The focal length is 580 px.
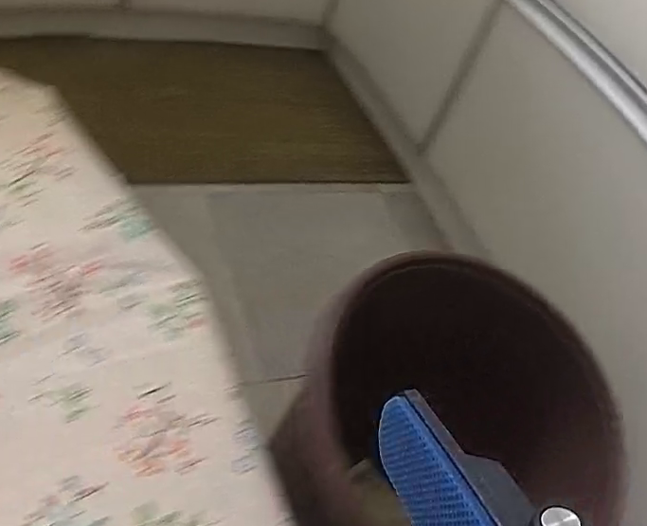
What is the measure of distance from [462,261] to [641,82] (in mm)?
324

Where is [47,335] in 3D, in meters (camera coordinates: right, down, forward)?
(-0.157, 0.043, 0.307)

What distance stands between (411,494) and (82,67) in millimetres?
958

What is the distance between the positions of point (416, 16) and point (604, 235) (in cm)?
46.0

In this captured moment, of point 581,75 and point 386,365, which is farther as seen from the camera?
point 581,75

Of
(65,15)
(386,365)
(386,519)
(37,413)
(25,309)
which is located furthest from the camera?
(65,15)

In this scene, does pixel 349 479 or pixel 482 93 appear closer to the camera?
pixel 349 479

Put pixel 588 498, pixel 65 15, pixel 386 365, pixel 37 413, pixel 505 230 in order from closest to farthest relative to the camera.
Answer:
pixel 37 413 < pixel 588 498 < pixel 386 365 < pixel 505 230 < pixel 65 15

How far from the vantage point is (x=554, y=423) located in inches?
17.55

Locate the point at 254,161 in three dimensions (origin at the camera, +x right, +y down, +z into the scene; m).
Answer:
(-0.103, -0.153, 0.874)

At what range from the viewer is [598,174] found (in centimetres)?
61.0

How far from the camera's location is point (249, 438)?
0.32 m

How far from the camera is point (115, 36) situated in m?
0.95

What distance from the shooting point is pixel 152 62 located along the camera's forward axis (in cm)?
95.5

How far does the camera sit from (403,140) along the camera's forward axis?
3.235 ft

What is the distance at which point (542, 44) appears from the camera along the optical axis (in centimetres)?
65.5

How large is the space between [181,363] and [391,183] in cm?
69.2

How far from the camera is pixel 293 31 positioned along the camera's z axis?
3.584 feet

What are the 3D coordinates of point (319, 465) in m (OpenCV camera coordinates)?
(0.002, 0.107, 0.301)

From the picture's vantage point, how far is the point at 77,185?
389 millimetres

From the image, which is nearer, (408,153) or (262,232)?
(262,232)

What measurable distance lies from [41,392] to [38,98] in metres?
0.28

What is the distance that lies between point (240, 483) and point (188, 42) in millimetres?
926
